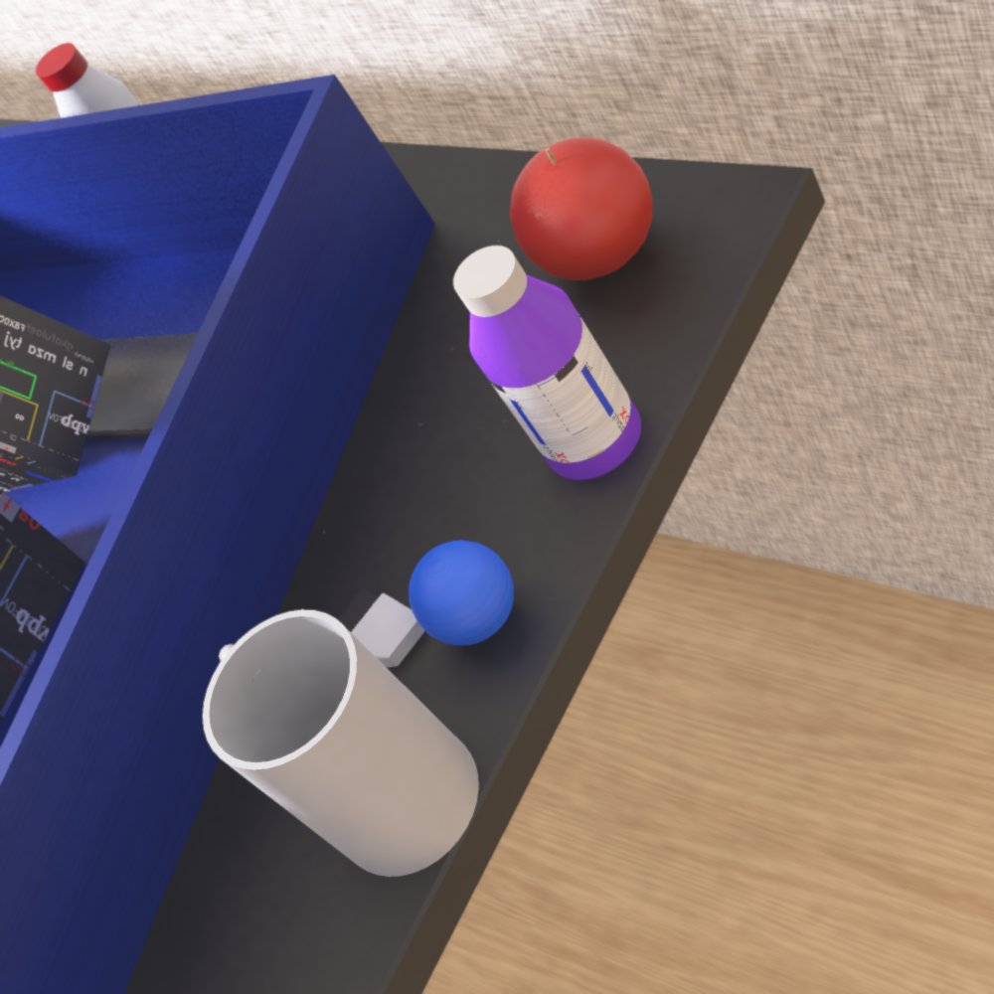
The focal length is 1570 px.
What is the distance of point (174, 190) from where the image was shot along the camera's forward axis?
969 millimetres

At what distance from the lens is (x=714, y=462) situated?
5.425ft

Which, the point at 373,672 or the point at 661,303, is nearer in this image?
the point at 373,672

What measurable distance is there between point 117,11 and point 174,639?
2.930ft

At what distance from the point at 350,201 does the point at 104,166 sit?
19.7 centimetres

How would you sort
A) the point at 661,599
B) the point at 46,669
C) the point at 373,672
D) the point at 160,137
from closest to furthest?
the point at 373,672 < the point at 46,669 < the point at 160,137 < the point at 661,599

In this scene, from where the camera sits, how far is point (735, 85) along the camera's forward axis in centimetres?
112.9

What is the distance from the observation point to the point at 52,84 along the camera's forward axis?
974 millimetres

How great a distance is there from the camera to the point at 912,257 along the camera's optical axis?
3.936 feet

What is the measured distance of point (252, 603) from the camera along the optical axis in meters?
0.795

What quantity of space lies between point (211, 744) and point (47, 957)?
13.7cm

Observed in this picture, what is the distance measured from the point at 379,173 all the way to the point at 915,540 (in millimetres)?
884

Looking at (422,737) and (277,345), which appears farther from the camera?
(277,345)

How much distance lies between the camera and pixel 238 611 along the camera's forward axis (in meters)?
0.785

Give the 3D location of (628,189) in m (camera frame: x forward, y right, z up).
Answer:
(0.803, 0.067, 0.157)

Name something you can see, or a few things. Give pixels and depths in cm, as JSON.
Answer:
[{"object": "plug", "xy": [382, 626], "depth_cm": 76.0}, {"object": "mug", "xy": [359, 762], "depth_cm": 62.5}]

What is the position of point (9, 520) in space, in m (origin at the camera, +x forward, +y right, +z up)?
(0.849, -0.263, -0.013)

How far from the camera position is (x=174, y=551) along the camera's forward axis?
0.745m
